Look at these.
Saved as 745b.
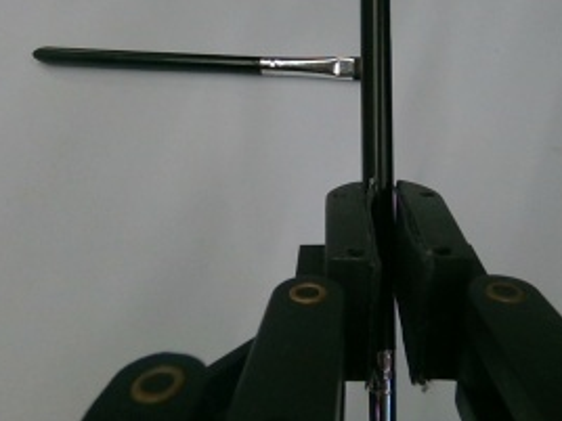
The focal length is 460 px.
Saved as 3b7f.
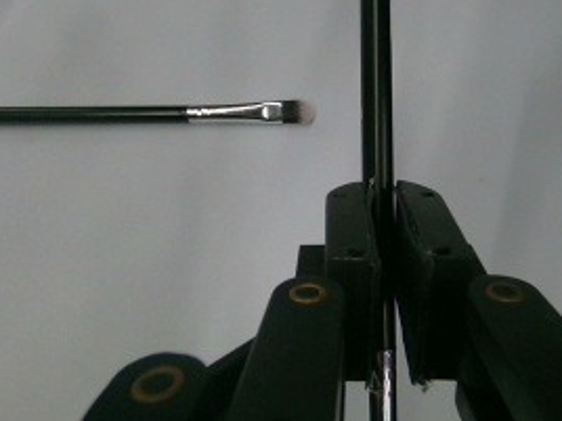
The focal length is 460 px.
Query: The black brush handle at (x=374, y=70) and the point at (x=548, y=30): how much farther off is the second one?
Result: 12 centimetres
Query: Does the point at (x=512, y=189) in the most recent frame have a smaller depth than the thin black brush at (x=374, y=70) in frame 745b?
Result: no
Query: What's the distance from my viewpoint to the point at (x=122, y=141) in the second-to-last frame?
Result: 20 centimetres
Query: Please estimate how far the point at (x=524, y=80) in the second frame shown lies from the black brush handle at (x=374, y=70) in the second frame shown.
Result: 16 centimetres
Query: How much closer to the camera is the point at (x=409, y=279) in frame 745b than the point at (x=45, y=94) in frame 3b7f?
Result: 13 centimetres
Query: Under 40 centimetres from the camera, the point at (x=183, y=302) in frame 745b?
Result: yes
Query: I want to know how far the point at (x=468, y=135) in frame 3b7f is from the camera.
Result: 20 centimetres
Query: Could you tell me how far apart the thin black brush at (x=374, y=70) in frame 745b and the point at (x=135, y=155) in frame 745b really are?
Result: 14 centimetres
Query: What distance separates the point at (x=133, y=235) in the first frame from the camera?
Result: 19 centimetres
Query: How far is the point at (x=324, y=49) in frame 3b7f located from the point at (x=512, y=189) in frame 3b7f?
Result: 11 centimetres
